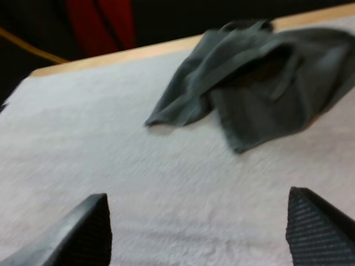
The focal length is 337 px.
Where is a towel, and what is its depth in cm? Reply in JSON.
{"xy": [255, 75], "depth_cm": 51.0}
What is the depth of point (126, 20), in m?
1.438
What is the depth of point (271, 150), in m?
0.466
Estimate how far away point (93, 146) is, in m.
0.628
